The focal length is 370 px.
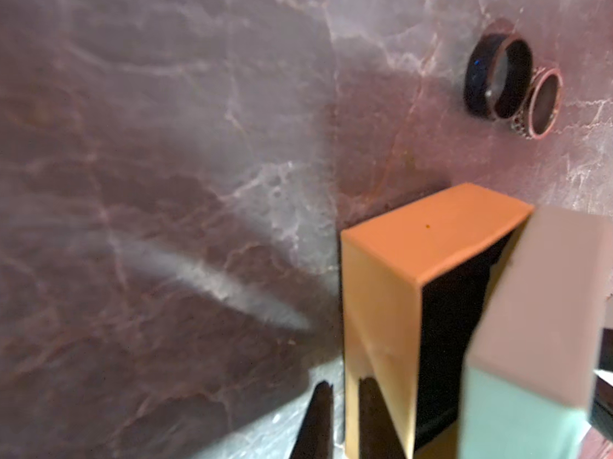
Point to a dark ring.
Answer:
(500,82)

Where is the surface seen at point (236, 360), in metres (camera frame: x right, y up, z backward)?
(-0.015, -0.027, -0.087)

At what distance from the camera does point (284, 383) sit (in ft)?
0.325

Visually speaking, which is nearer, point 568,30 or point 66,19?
point 66,19

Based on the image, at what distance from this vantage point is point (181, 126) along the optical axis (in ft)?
0.204

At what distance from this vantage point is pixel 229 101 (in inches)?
2.54

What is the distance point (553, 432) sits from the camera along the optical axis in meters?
0.050

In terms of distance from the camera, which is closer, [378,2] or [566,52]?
[378,2]

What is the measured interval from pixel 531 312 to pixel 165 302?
64 millimetres

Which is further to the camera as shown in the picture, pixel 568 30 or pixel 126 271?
pixel 568 30

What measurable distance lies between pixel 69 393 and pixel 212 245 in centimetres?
3.2

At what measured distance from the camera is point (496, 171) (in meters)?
0.120

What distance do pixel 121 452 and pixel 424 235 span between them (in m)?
0.073

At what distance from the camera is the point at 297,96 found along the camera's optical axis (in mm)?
71

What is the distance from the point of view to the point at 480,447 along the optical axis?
6.1 cm

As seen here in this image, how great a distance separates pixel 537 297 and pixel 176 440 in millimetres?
78

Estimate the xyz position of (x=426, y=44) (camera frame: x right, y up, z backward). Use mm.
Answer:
(29, 42, -83)

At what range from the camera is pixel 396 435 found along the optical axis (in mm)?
77

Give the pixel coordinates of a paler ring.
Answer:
(544, 104)
